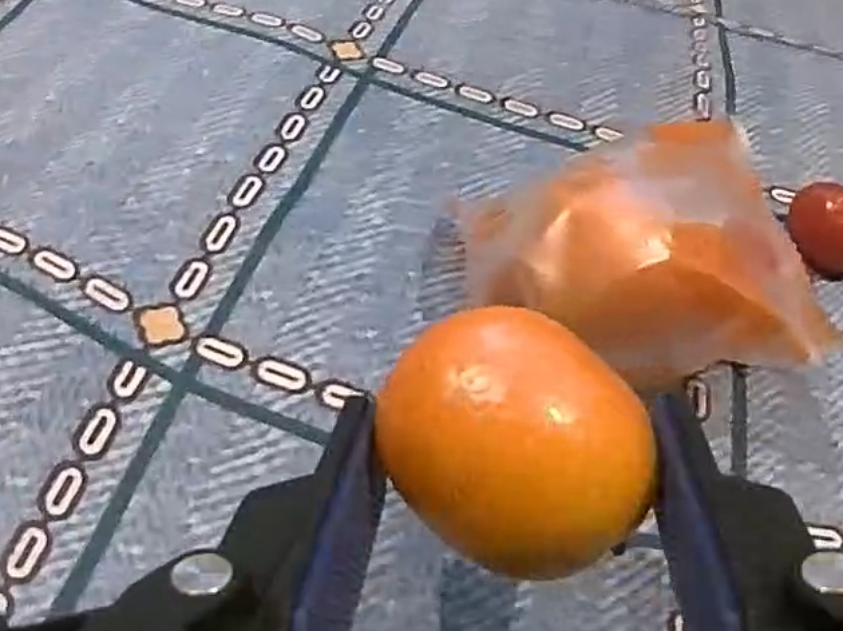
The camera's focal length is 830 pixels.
Q: Taking the orange plastic bag at 654,249 as the fixed target, in which direction, right or left, must the red fruit at 826,219 travel within the frame?
A: left
Q: Is the large orange at 513,436 broader than 0.05 meters? (Y/N)
A: N
Q: To reach the red fruit at 826,219, does the large orange at 513,436 need to go left or right, judging by the image?
A: right
